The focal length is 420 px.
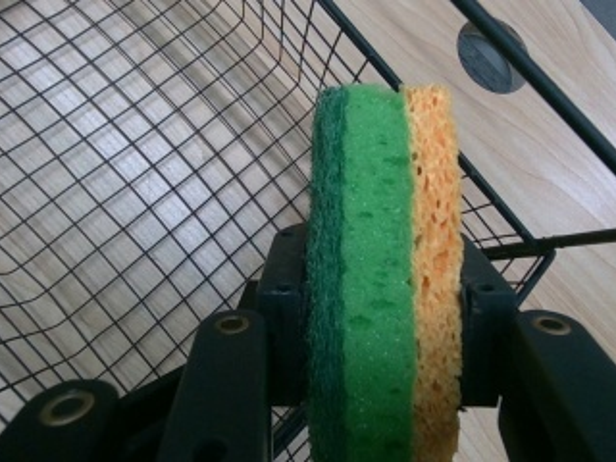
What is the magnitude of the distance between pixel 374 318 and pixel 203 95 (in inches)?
6.33

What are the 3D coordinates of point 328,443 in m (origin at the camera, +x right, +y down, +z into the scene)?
(0.003, 0.036, 0.070)

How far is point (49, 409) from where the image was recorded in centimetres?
5.8

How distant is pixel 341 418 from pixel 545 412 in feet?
0.099

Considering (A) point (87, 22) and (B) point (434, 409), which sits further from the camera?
(A) point (87, 22)

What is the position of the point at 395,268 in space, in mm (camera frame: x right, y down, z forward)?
(15, 6, 70)

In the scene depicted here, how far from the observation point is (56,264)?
17.2cm

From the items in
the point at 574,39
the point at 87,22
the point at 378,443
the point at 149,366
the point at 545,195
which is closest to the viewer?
the point at 378,443

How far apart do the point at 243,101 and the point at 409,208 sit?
14.8cm

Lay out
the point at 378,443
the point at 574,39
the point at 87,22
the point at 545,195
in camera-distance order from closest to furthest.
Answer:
the point at 378,443, the point at 87,22, the point at 545,195, the point at 574,39

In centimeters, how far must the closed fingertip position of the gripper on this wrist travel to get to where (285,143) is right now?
10.5

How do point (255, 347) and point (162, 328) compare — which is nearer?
point (255, 347)

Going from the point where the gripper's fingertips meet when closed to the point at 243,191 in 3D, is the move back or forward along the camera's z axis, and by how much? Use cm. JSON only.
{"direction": "forward", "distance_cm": 8.1}

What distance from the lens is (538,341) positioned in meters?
0.065

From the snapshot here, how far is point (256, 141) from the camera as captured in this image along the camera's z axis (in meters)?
0.198

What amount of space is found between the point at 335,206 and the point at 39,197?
153mm

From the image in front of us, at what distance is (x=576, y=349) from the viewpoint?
0.063 m

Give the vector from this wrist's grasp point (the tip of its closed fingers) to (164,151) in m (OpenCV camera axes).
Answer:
(-0.079, -0.042, 0.077)

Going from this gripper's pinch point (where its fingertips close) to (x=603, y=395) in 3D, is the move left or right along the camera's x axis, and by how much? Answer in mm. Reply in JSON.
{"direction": "right", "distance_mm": 24}

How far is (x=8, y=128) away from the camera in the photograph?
177mm

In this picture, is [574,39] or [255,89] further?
[574,39]

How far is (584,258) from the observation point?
0.229 metres

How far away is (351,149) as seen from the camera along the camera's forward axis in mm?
73

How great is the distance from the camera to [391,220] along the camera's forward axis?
7.1 centimetres

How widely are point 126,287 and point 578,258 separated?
234 millimetres

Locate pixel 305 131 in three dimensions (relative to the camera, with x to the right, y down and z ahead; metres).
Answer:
(-0.001, -0.048, 0.205)

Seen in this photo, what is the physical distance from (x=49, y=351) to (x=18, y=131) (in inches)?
3.53
